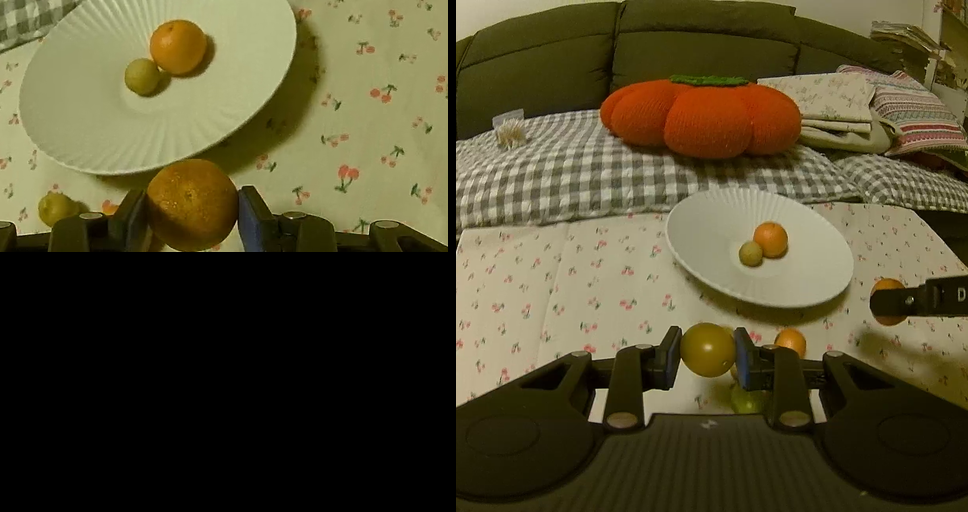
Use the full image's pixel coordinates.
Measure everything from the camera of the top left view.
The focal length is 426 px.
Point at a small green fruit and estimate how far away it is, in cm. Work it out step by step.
Position in the image: (142, 76)
Edges: (129, 63), (156, 90)
Span in pixels = sqrt((156 - 129)^2 + (90 - 63)^2) = 38 px
Real span ≈ 2.8 cm
Distance = focal length * real span / span in pixels = 426 * 2.8 / 38 = 31.4 cm
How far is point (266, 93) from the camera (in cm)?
24.1
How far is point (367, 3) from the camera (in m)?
0.311
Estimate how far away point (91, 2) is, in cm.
36.3
